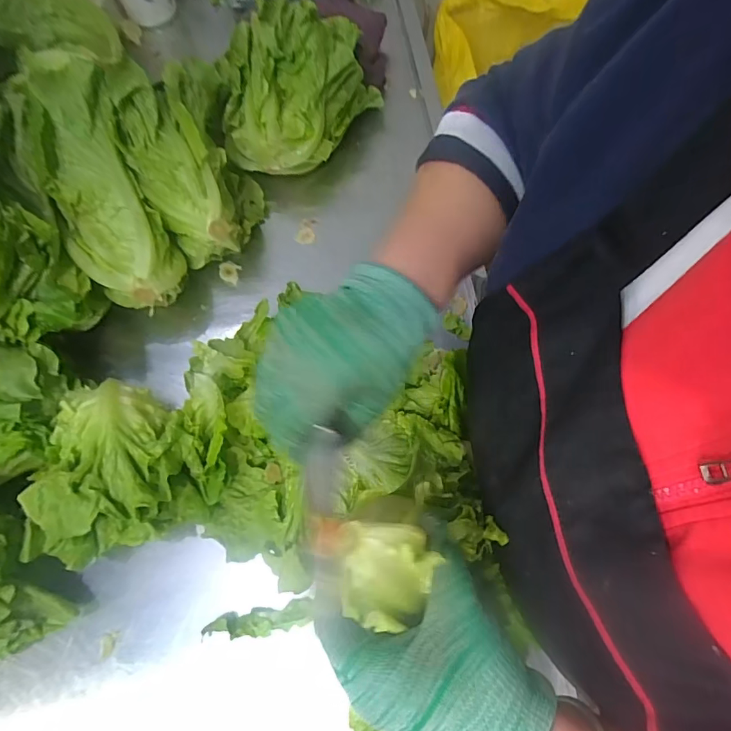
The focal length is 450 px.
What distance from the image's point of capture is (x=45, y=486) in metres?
0.37

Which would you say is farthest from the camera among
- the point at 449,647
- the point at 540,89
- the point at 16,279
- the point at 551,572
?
the point at 16,279

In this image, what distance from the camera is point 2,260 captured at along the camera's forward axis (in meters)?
0.39

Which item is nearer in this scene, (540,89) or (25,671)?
(540,89)

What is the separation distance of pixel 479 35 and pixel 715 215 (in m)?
0.75

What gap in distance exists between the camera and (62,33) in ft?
1.76

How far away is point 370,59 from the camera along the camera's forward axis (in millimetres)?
593

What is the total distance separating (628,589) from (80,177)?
1.710 ft

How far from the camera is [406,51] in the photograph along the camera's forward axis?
63.1 cm

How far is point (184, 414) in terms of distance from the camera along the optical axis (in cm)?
41.2

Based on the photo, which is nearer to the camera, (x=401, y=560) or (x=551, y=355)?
(x=401, y=560)

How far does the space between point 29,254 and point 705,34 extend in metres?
0.46

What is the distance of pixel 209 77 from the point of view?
51.8 cm

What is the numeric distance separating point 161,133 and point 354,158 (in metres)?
0.22

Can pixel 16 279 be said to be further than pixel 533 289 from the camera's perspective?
Yes

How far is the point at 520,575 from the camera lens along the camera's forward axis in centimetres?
24.5

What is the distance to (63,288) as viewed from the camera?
1.447ft

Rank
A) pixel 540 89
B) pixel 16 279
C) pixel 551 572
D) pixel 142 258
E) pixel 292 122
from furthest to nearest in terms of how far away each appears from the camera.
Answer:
pixel 292 122 > pixel 142 258 > pixel 16 279 > pixel 540 89 > pixel 551 572

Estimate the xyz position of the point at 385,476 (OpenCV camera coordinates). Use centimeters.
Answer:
(2.0, 9.7, 37.7)

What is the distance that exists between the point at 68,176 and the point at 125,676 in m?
0.45

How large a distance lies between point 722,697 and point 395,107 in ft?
2.12

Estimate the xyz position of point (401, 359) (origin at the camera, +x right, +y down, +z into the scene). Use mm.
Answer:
(23, -2, 258)

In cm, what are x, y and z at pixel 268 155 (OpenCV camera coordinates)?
(-9.7, -21.8, 51.0)
